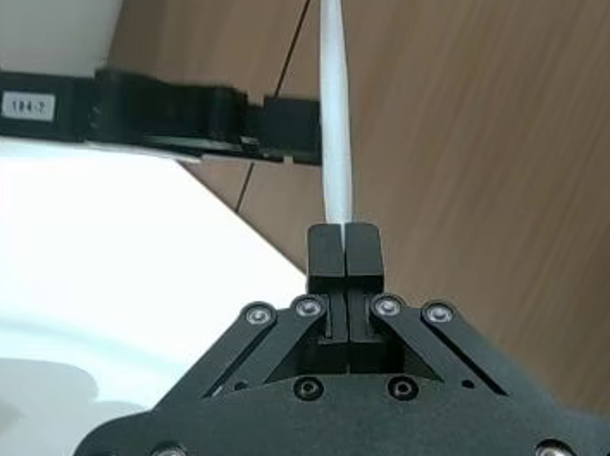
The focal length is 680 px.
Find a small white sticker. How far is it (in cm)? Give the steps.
Location: (28, 104)
Opposite edges: (0, 104), (54, 108)
Size in the image = √((54 − 0)² + (108 − 104)²) = 54 px
True size ≈ 2.2 cm
Depth = focal length × true size / size in the image = 680 × 2.2 / 54 = 27.7 cm
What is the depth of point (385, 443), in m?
0.108
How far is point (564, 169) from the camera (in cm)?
49.2
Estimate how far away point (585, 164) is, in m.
0.480
